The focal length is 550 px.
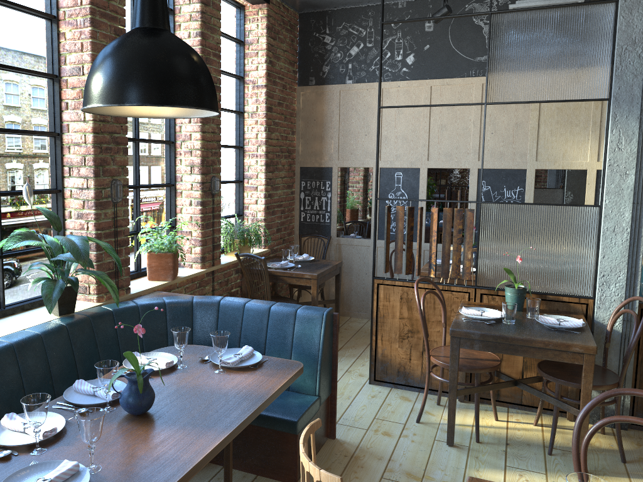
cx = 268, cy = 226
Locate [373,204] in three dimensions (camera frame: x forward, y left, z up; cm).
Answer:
(588, -111, 23)

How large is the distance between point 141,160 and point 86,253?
144 cm

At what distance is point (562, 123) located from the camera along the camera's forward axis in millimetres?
5083

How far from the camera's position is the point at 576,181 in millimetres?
5084

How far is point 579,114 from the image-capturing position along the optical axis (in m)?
5.02

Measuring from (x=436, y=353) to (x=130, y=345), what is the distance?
194 centimetres

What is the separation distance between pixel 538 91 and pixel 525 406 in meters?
2.12

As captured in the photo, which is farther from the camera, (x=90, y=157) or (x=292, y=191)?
(x=292, y=191)

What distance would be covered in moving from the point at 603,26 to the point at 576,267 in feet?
4.97

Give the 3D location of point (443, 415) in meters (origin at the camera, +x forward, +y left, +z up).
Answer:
(3.71, -1.18, -1.27)

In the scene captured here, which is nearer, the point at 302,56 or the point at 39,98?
the point at 39,98

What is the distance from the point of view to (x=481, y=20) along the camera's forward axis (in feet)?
17.4

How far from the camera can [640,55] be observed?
10.8 ft

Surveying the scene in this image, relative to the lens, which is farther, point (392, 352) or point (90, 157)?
point (392, 352)

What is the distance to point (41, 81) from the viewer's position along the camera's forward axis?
3248mm

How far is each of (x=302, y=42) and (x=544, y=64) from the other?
3010mm

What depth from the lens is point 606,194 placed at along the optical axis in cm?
344

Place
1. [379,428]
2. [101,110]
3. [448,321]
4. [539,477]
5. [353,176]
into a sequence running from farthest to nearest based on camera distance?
[353,176], [448,321], [379,428], [539,477], [101,110]

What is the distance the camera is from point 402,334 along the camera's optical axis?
4.10 metres

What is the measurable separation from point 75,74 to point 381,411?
293cm

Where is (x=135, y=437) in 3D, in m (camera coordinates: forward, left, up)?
(2.04, 0.49, -0.78)

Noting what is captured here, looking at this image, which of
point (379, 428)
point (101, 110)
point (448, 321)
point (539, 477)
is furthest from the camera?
point (448, 321)

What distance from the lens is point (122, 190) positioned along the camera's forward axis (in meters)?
3.42
